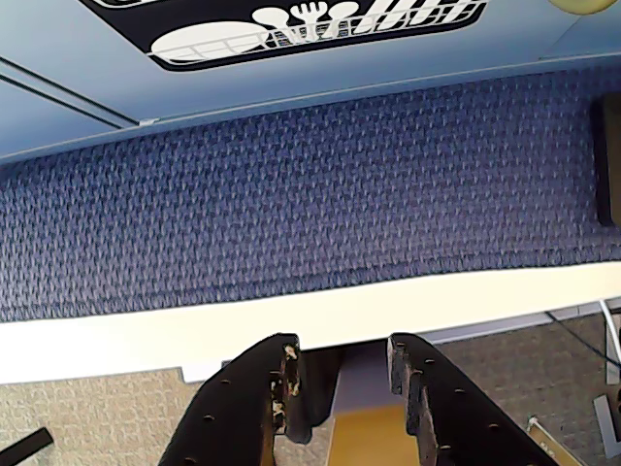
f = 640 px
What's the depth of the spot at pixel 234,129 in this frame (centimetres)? 34.5
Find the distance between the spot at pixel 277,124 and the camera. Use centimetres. 34.4
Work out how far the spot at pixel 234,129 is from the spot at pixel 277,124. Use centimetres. 2.3
